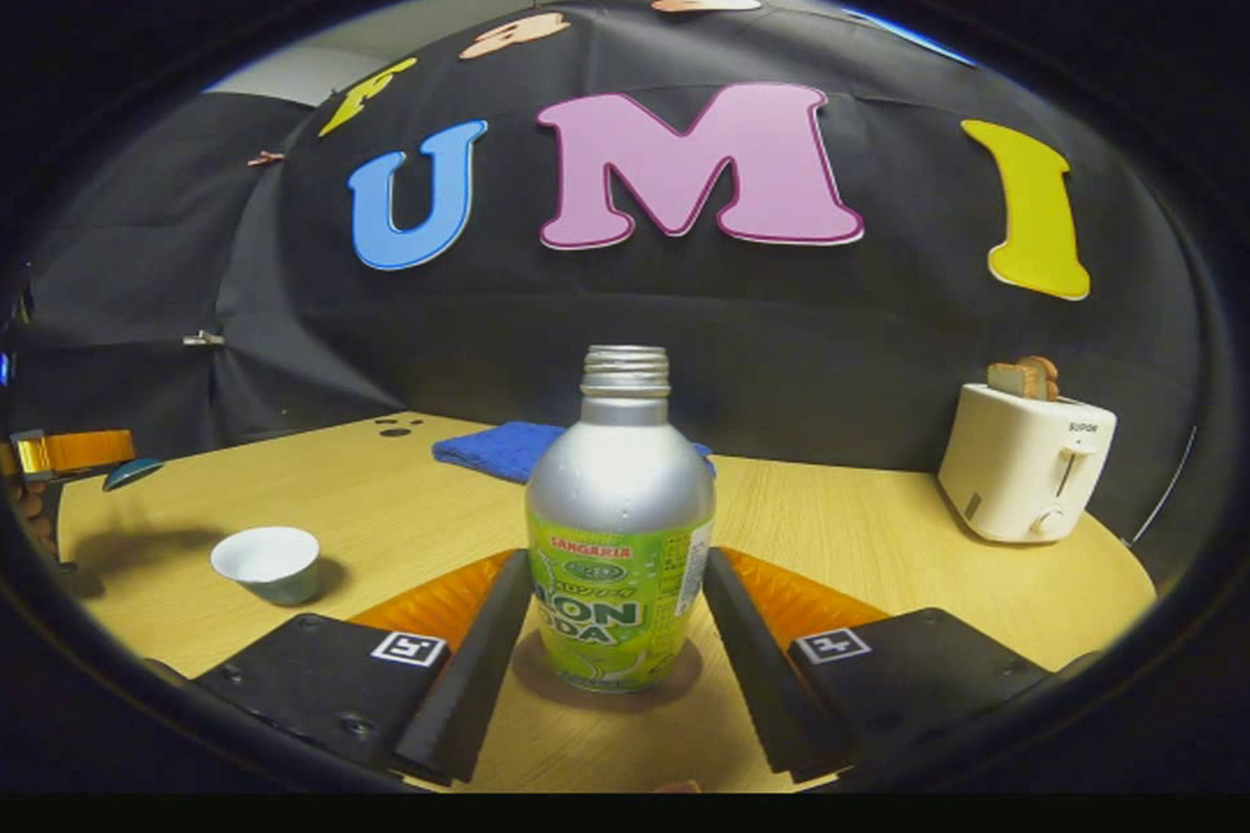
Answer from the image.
Question: Which sits in front relative to the camera, the folded blue towel at (x=502, y=447) or the table at (x=860, y=539)?
Answer: the table

Question: In the real world, how wide is the bottle at (x=621, y=539), in cm?
Answer: Close to 5.9 centimetres.

Question: What's the range from the camera to the bottle at (x=621, y=539), in cm?
Answer: Roughly 10.9 centimetres from the viewpoint.

